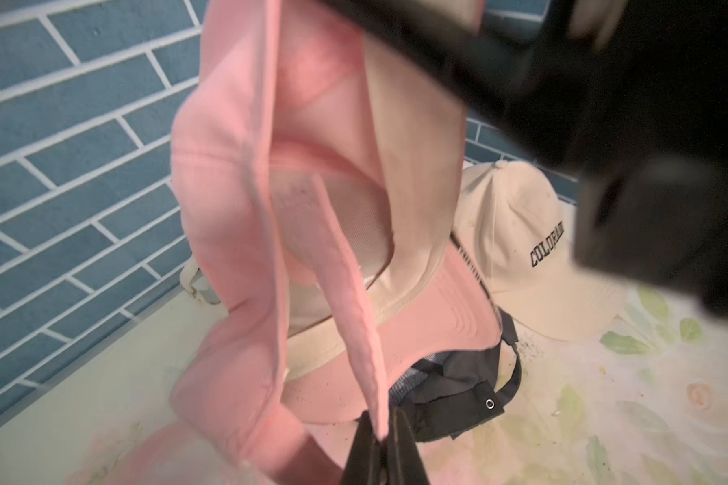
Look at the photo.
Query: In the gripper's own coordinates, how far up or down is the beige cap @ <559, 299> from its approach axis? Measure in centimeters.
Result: Down: 12.3 centimeters.
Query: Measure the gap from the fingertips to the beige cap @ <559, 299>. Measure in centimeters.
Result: Approx. 36.2 centimeters.
